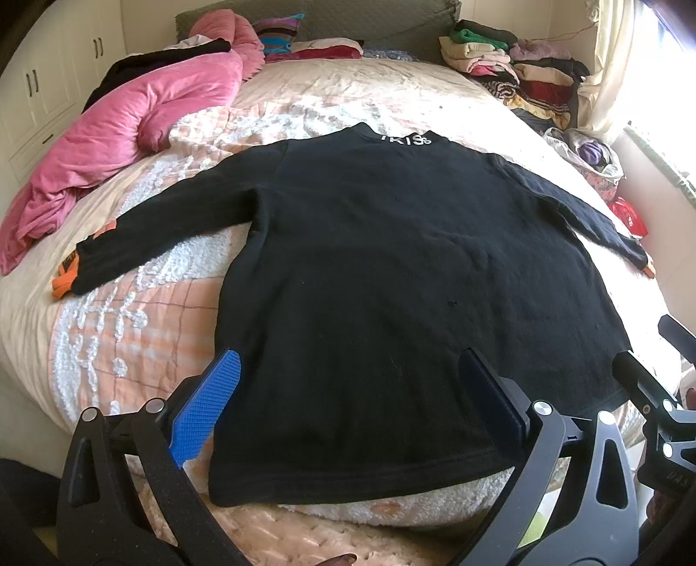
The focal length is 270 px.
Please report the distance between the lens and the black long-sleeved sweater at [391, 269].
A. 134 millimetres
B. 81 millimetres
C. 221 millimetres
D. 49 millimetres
C
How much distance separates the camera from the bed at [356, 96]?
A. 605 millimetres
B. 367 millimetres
A
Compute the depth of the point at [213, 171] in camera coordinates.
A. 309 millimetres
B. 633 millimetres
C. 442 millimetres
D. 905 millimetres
A
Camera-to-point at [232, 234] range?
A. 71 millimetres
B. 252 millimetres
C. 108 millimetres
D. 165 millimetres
B
